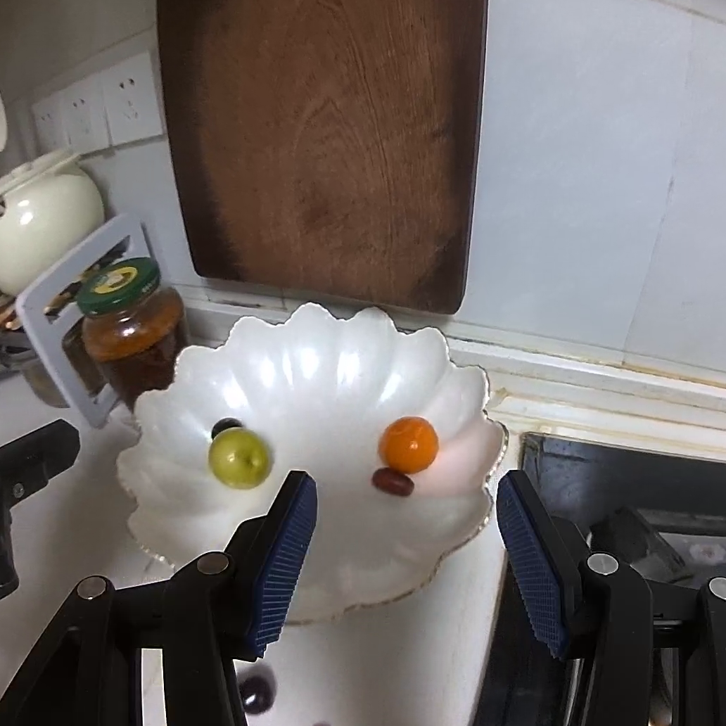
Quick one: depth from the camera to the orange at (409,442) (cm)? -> Close to 31.4 centimeters.
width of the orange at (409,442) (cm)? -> Just about 4.2 centimeters.
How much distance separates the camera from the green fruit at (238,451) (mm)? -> It's 294 millimeters away.
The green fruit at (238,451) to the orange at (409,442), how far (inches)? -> Best guess: 5.0 inches.
